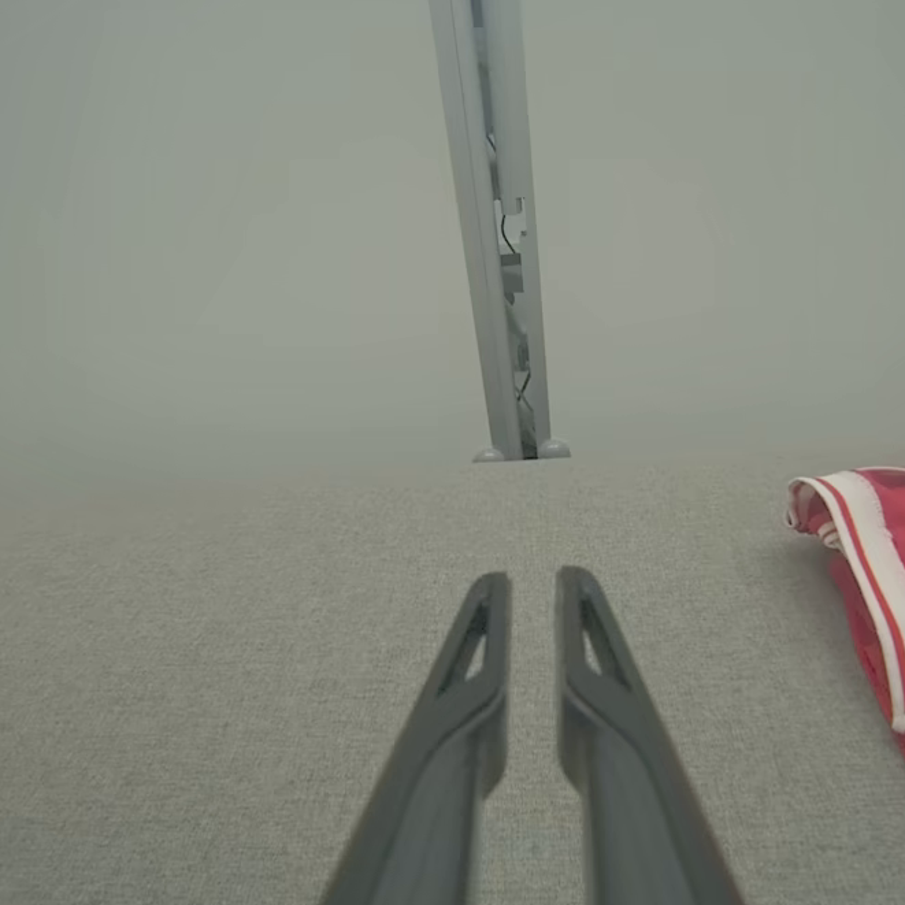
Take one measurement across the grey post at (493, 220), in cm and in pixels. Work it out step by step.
True size ≈ 7.4 cm
Opposite edges: (460, 224), (535, 216)
Size in pixels = sqrt((535 - 460)^2 + (224 - 216)^2) = 75 px
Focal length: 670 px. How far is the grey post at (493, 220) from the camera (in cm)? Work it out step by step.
Distance from the camera = focal length * true size / size in pixels = 670 * 7.4 / 75 = 66.1 cm
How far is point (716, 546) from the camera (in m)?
0.358
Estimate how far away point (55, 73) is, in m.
0.605
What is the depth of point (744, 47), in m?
0.583
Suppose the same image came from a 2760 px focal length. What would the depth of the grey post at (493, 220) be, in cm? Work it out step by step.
Distance from the camera = focal length * true size / size in pixels = 2760 * 7.4 / 75 = 272.3 cm
